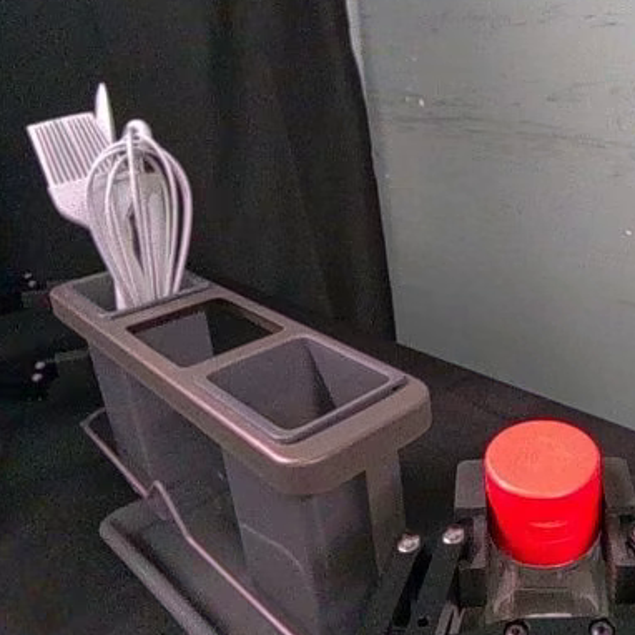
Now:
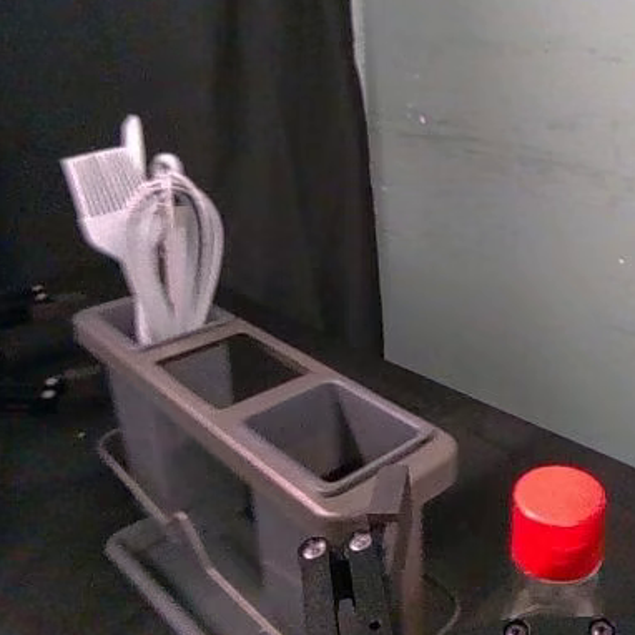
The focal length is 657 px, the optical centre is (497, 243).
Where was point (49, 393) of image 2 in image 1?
[37, 376]
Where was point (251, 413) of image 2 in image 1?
[216, 369]
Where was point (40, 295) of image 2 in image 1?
[30, 282]
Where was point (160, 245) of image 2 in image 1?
[131, 211]
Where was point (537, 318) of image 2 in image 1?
[547, 297]
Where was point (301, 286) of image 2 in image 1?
[309, 278]
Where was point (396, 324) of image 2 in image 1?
[407, 313]
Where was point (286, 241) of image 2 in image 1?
[292, 233]
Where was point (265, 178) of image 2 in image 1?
[267, 170]
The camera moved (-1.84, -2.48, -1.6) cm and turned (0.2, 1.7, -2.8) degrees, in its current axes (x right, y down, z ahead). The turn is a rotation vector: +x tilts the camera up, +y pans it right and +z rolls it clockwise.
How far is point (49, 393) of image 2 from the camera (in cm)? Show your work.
Same point in image 1: (37, 376)
Lens distortion: too large to triangulate
Estimated depth ≈ 40.3 cm
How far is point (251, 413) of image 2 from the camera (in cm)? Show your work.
Same point in image 1: (216, 369)
Lens distortion: small
Corrected for the turn = (216, 369) rotated by (-0.2, -1.7, 2.8) degrees = (186, 359)
Parallax in x = 186 − 251 = -65 px
Pixels from centre = 186 − 497 = -311 px
Depth = (focal length × move right − pixels from centre × move ahead) / parallax = (657 × (-1.84) − (-311) × (-1.6)) / (-65) = (-1208.88 − 497.6) / (-65) = -1706.48 / (-65) = 26.3 cm
